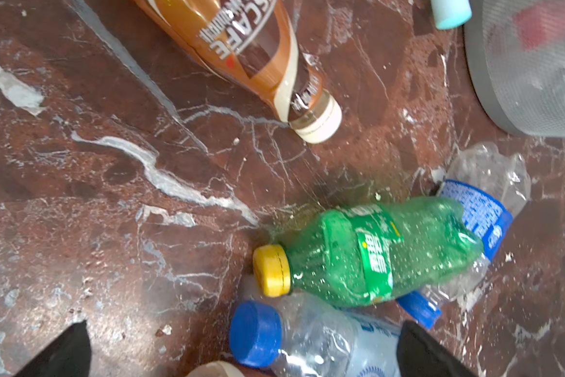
Operator: Looking at this image, would you say the green bottle near (x=366, y=253) sits more than 7 inches from the gripper's fingertips in a direct line? Reply YES or NO.
Robot: NO
Operator: From the blue-capped bottle near (x=327, y=350), in which camera directions and by how much does the green bottle near (x=366, y=253) lie? Left/right, up/down, forward/back please. Answer in inches.
Robot: Right by 1.1 inches, up by 2.0 inches, forward by 0.4 inches
